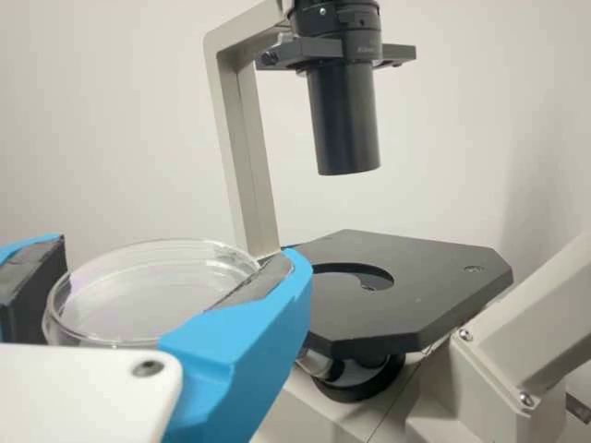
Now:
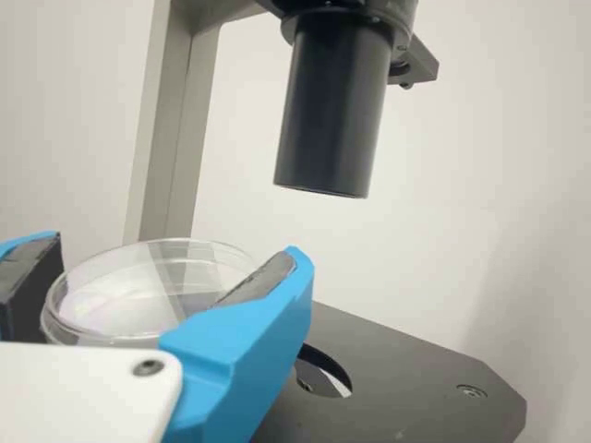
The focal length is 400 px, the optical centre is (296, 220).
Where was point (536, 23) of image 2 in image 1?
[491, 35]
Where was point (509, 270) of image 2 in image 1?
[520, 224]
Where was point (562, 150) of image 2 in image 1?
[536, 125]
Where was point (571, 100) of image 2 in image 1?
[532, 86]
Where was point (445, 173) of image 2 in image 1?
[454, 160]
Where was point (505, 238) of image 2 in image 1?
[511, 200]
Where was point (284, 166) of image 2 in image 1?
moved
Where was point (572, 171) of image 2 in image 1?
[547, 138]
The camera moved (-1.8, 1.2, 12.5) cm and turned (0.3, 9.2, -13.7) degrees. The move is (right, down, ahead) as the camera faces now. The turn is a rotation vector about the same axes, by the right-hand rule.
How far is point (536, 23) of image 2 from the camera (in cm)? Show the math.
In image 1: (491, 35)
Lens distortion: small
Without the rotation = (491, 35) rotated by (-0.3, -9.2, 13.7) degrees = (451, 91)
Disparity in x = 451 - 536 = -85 px
Pixels from centre = 451 - 296 = 155 px
Depth = (focal length * move right - pixels from centre * move ahead) / disparity = (400 * (-1.8) - 155 * 12.5) / (-85) = (-720 - 1937.5) / (-85) = -2657.5 / (-85) = 31.3 cm
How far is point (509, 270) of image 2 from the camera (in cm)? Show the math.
In image 1: (520, 224)
Lens distortion: small
Without the rotation = (520, 224) rotated by (-0.3, -9.2, 13.7) degrees = (436, 268)
Disparity in x = 436 - 509 = -73 px
Pixels from centre = 436 - 296 = 140 px
Depth = (focal length * move right - pixels from centre * move ahead) / disparity = (400 * (-1.8) - 140 * 12.5) / (-73) = (-720 - 1750) / (-73) = -2470 / (-73) = 33.8 cm
